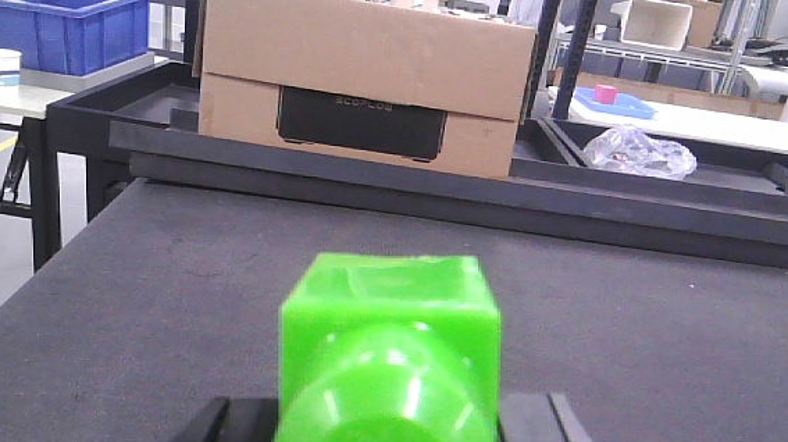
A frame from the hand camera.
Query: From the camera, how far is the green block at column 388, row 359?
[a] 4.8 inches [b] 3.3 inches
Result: b
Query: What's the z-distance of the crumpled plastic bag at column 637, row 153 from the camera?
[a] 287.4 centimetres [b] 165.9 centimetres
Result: b
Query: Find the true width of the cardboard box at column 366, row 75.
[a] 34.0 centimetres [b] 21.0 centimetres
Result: b
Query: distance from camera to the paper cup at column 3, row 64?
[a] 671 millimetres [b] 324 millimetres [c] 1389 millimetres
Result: c
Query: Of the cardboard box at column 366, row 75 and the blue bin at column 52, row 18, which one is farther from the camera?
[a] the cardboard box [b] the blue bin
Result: b
